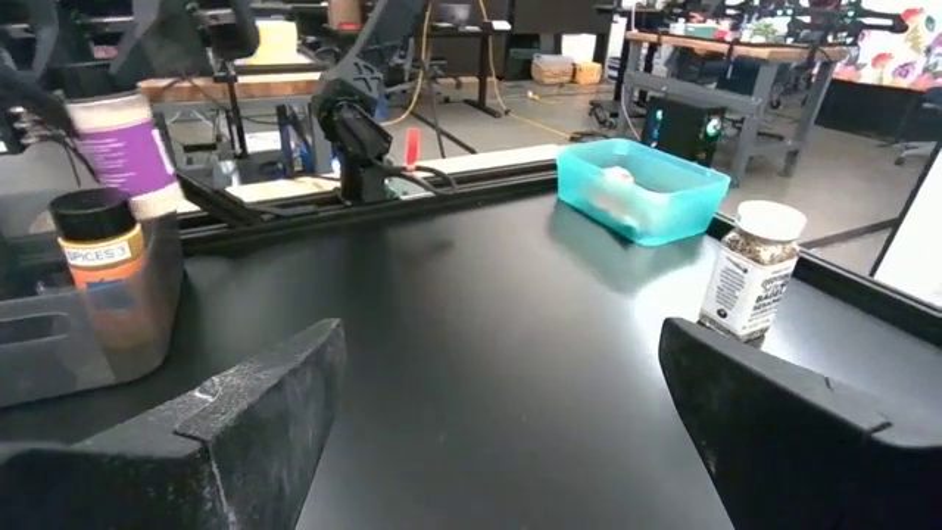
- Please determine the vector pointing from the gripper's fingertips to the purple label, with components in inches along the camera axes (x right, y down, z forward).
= (-10.0, -3.7, 9.0)
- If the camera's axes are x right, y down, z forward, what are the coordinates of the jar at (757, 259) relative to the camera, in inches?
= (8.4, 0.0, 14.0)
